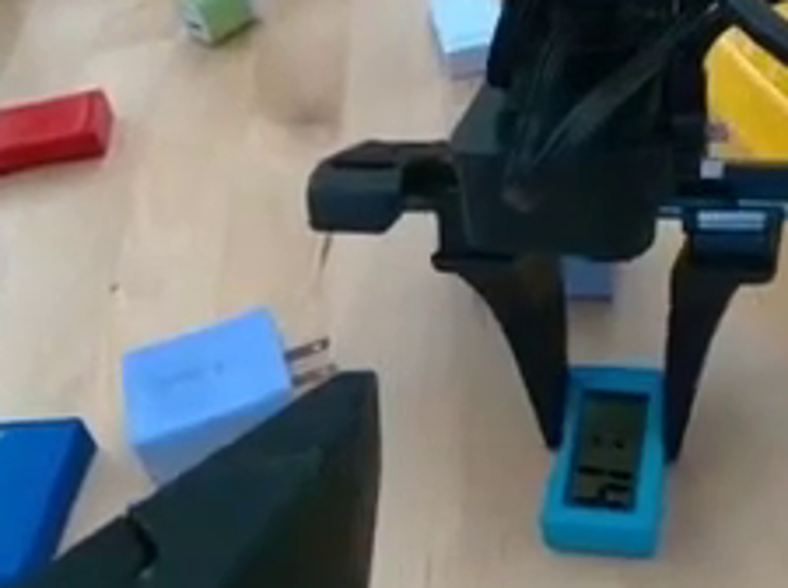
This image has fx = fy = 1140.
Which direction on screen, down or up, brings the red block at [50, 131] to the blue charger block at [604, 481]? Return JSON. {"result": "down"}
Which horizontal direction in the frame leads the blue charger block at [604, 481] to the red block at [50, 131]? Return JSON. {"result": "left"}
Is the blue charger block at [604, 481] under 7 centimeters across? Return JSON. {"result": true}
